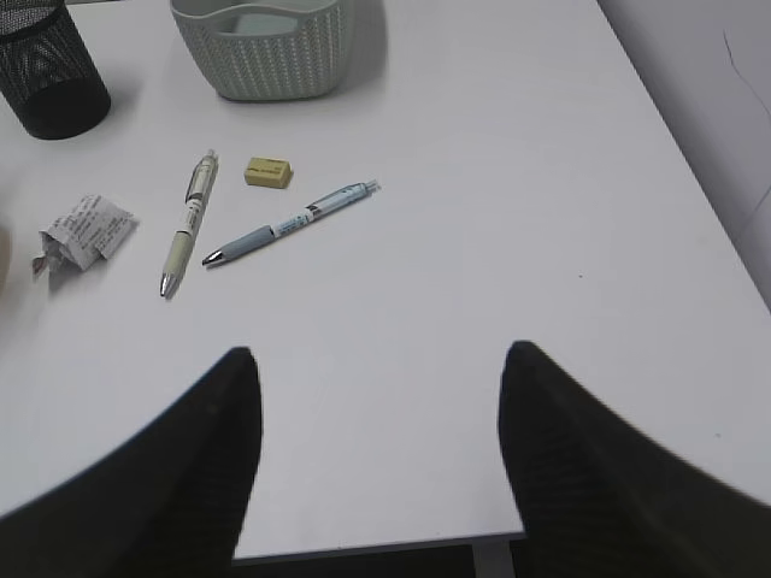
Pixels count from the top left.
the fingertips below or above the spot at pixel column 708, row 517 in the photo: above
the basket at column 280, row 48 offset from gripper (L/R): 7.4 centimeters to the left
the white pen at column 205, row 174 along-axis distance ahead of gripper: 36.3 centimeters
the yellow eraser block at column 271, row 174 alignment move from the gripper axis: 8.0 centimeters to the left, then 5.2 centimeters down
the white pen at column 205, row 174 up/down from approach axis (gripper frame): 5.5 centimeters down
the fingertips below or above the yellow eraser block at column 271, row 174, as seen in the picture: below
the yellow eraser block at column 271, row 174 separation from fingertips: 36.5 centimeters
